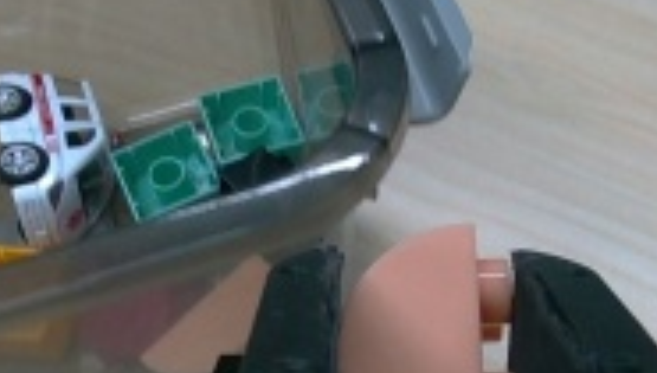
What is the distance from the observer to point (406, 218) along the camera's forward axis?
28.8cm

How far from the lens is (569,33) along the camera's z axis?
0.329 meters

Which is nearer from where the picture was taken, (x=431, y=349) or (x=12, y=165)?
(x=431, y=349)

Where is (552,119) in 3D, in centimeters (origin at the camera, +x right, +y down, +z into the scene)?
(8.9, -2.6, 30.6)

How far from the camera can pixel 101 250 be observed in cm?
14.1

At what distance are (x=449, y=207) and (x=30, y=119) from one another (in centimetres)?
15.2

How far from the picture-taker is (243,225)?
142mm

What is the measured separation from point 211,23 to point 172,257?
0.750 feet

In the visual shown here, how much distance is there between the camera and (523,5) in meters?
0.341

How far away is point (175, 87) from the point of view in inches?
13.06

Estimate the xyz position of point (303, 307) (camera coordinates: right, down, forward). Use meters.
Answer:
(-0.003, 0.014, 0.089)

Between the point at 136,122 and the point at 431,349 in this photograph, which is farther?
the point at 136,122

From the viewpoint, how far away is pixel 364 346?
0.090 m

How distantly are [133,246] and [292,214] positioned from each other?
0.029 metres

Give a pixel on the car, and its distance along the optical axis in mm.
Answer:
[47,147], 268 mm

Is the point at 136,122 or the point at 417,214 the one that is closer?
the point at 417,214

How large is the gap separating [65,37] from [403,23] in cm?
20.3

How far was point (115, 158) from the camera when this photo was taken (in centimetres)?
28.1
